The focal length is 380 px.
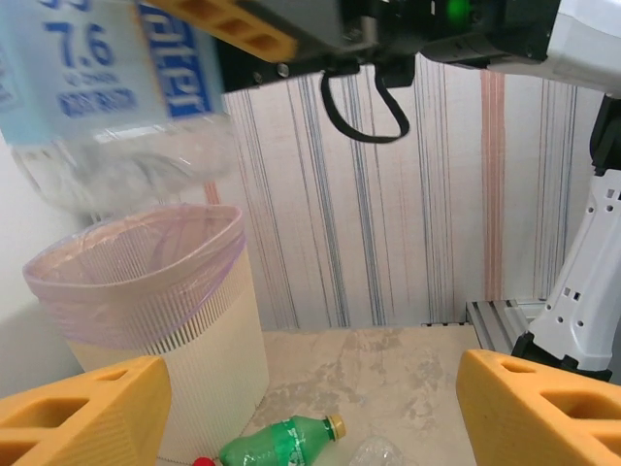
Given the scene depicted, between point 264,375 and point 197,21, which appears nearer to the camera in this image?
point 197,21

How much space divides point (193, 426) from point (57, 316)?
0.221 meters

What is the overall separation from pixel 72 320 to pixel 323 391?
14.81 inches

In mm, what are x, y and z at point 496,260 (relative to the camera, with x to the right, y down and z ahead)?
(355, 56, 705)

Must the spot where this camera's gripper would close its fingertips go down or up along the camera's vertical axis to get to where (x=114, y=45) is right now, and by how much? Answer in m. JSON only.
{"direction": "up", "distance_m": 0.100}

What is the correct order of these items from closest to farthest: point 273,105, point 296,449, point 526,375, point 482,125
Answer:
point 526,375
point 296,449
point 482,125
point 273,105

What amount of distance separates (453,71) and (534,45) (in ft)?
1.343

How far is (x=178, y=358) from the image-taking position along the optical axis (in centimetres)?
45.5

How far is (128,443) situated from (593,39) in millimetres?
352

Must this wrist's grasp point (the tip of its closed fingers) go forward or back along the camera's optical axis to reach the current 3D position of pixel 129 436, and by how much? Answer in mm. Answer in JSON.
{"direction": "back", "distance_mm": 18}

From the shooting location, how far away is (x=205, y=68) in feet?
0.541

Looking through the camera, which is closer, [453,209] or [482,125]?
[482,125]

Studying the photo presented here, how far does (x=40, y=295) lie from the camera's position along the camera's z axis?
0.423 meters

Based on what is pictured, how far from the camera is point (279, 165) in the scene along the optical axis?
2.337 feet

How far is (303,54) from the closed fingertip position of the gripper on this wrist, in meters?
0.095

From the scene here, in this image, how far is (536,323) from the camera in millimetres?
410

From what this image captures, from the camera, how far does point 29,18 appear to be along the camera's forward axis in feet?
0.364

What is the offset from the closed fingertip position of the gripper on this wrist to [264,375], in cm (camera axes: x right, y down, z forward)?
(-7.0, 20.2, 52.2)

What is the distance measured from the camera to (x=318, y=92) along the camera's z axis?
0.651 meters

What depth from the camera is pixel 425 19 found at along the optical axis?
219 millimetres

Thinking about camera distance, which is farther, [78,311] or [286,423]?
[286,423]

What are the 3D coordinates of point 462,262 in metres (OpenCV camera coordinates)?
(0.297, 0.061, 0.719)

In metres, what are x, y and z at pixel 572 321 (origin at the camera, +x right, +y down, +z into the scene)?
(0.268, 0.092, 0.377)

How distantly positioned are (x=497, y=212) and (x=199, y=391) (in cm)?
56.7

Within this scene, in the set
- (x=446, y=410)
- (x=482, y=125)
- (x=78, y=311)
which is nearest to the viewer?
(x=78, y=311)

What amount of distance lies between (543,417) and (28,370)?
86.6cm

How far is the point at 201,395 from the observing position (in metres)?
0.486
